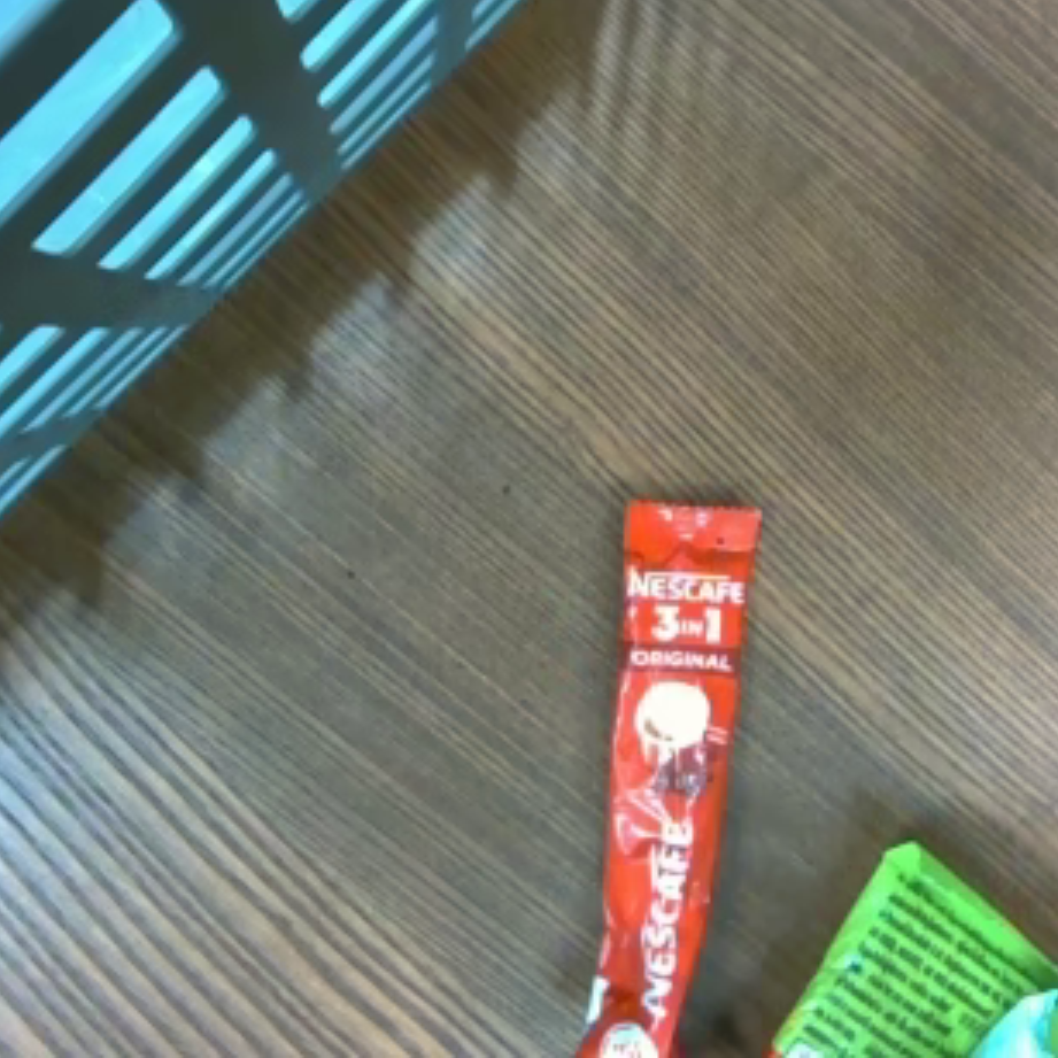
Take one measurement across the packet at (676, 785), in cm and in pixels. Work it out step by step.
True size: about 2.9 cm
Endpoints: (610, 777), (726, 791)
Size in pixels = sqrt((726 - 610)^2 + (791 - 777)^2) = 117 px
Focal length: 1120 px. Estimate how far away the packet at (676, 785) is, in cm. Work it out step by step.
Depth = focal length * true size / size in pixels = 1120 * 2.9 / 117 = 27.8 cm
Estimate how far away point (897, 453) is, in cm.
29.5
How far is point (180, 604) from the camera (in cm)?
28.7
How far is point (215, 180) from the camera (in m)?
0.178
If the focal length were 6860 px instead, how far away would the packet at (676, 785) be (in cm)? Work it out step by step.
Depth = focal length * true size / size in pixels = 6860 * 2.9 / 117 = 170.0 cm
